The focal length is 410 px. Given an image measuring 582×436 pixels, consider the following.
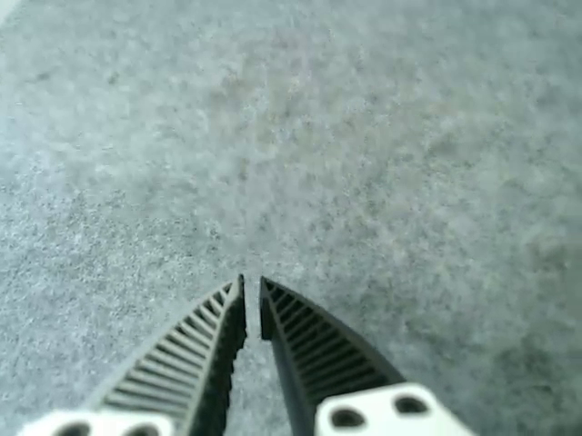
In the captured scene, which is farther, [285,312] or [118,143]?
[118,143]

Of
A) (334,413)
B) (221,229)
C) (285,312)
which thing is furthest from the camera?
(221,229)

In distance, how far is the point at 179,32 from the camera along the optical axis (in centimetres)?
22.3

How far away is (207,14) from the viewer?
224 mm

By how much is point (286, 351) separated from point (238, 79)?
151mm

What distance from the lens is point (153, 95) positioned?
0.213m

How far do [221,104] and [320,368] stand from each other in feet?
0.490

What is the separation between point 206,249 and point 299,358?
3.77 inches

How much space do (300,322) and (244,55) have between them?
0.154 metres

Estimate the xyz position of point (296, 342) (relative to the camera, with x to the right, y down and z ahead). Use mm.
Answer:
(3, 31, 101)

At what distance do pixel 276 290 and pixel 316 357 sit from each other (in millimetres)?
33

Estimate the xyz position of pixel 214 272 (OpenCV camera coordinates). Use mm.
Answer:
(-30, 24, 177)

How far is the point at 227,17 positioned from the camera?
22.1 centimetres

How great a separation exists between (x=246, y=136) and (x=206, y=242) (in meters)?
0.054

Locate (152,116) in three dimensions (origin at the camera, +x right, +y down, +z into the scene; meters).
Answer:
(-0.066, -0.050, 0.209)

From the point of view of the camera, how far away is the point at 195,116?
205 millimetres

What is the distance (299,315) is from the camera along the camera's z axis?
0.111m

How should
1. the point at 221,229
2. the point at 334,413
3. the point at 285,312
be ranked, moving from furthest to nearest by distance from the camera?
the point at 221,229, the point at 285,312, the point at 334,413

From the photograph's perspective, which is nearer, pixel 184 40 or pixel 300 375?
pixel 300 375

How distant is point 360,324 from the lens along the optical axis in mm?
160

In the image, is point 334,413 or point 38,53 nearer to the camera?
point 334,413

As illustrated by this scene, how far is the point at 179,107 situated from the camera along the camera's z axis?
20.8cm

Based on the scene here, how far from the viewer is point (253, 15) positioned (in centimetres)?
21.9
